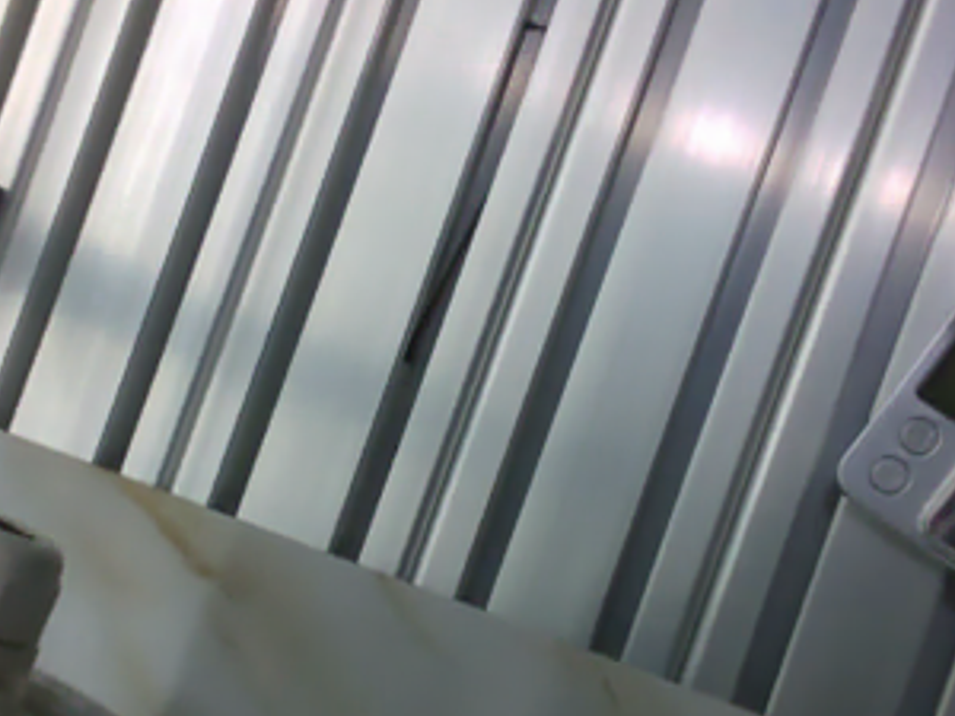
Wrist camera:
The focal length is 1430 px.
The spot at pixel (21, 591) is 6.4in above the table.
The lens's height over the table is 16.1in.
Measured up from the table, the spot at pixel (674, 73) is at 0.0in.
